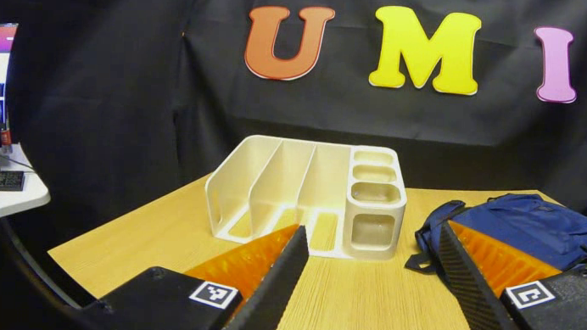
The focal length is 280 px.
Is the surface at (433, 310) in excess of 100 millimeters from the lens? Yes.
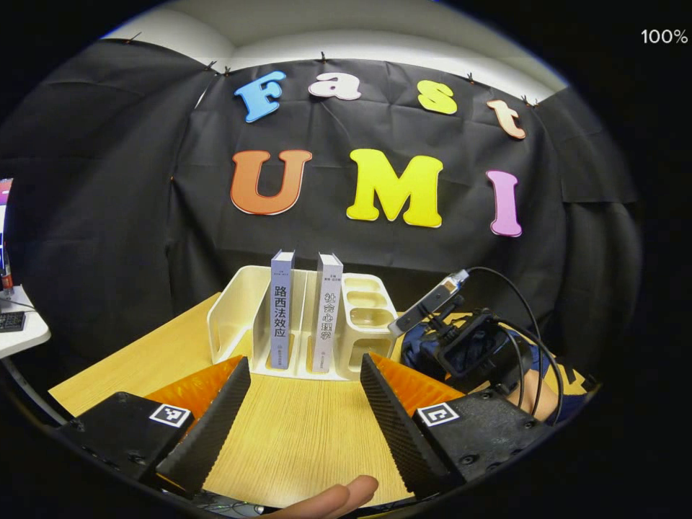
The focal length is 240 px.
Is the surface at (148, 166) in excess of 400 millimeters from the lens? Yes.
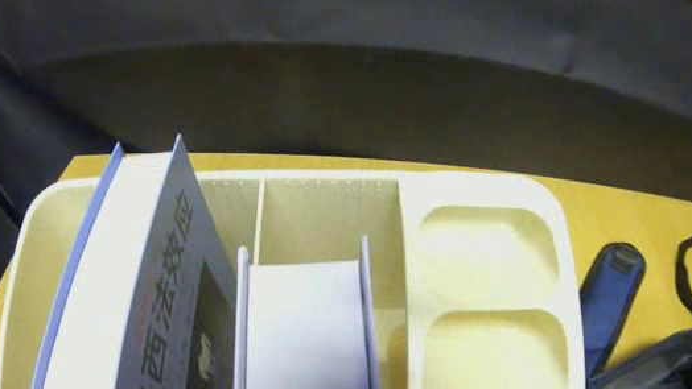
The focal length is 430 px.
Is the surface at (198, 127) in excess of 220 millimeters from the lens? Yes.
